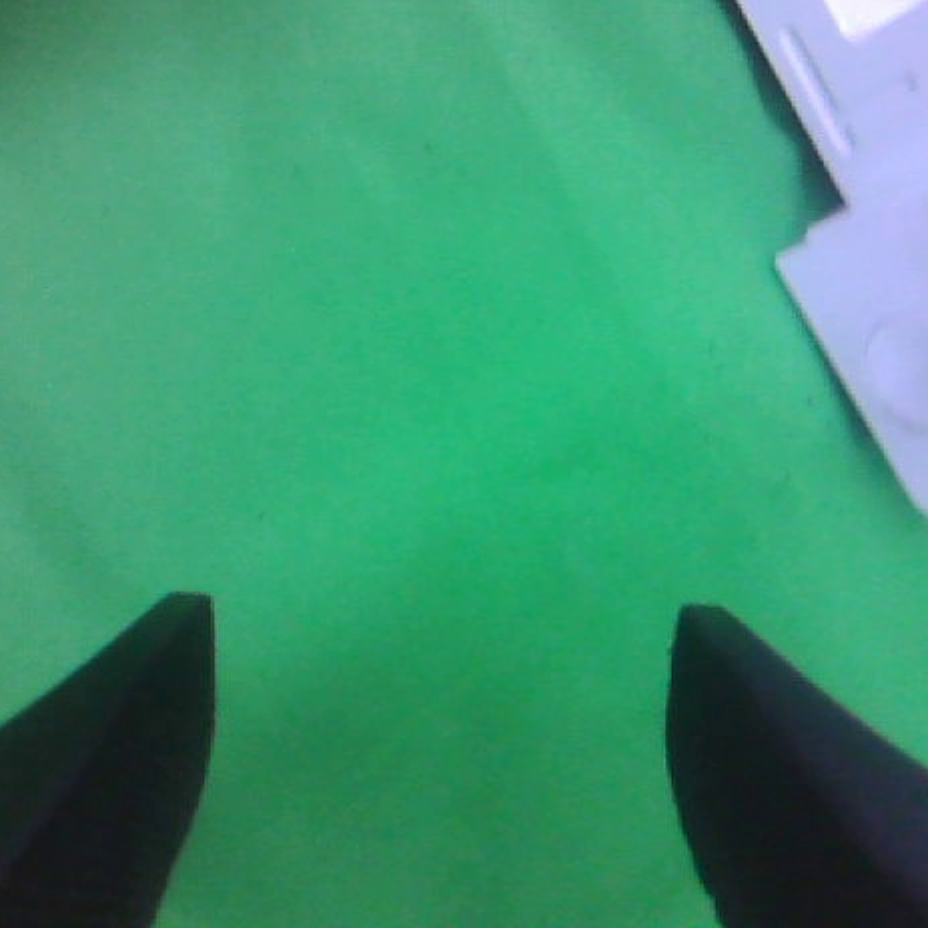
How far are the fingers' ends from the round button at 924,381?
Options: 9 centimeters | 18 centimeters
18 centimeters
